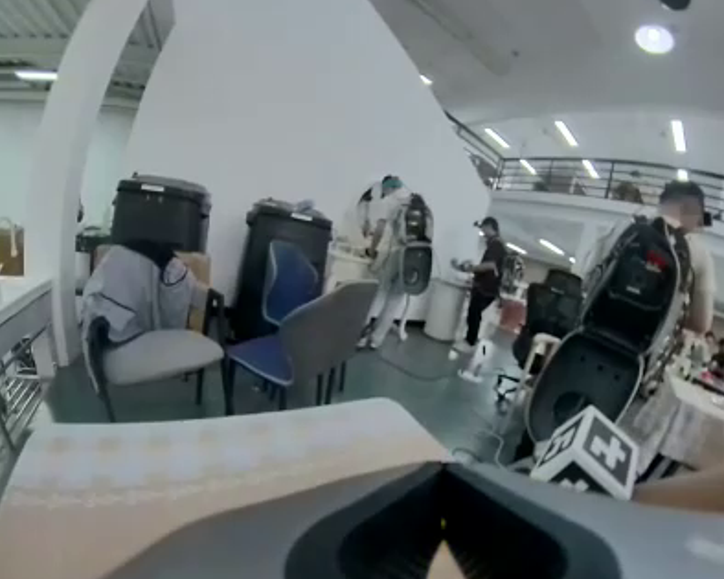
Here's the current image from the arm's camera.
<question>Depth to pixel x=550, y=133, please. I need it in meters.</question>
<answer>The camera is 6.27 meters from pixel x=550, y=133.</answer>
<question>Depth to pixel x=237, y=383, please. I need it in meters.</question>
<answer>The camera is 1.56 meters from pixel x=237, y=383.</answer>
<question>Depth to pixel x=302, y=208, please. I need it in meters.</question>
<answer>The camera is 1.79 meters from pixel x=302, y=208.</answer>
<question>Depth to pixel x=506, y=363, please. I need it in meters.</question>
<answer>The camera is 2.93 meters from pixel x=506, y=363.</answer>
